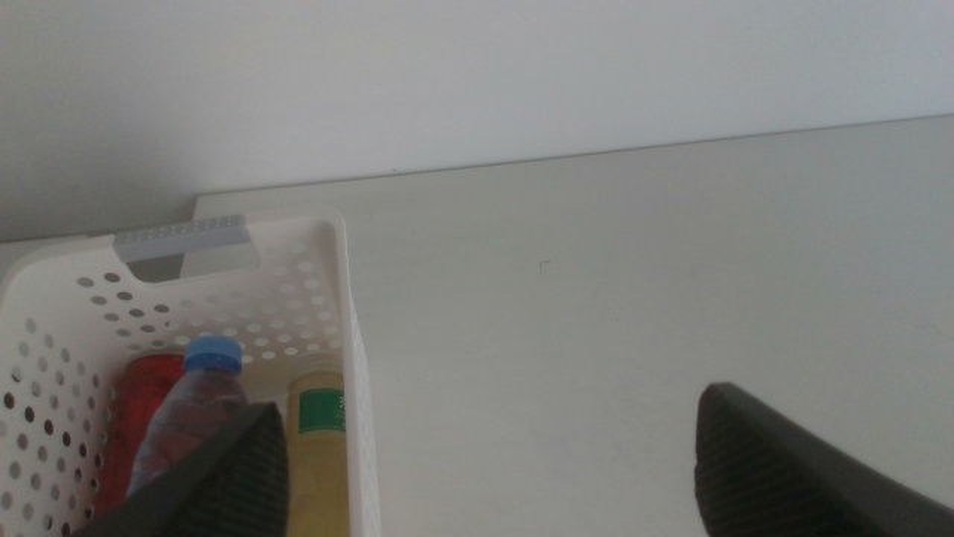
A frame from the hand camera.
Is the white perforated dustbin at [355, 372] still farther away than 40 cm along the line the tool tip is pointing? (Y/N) N
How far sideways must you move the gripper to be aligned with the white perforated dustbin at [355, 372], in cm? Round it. left by 6
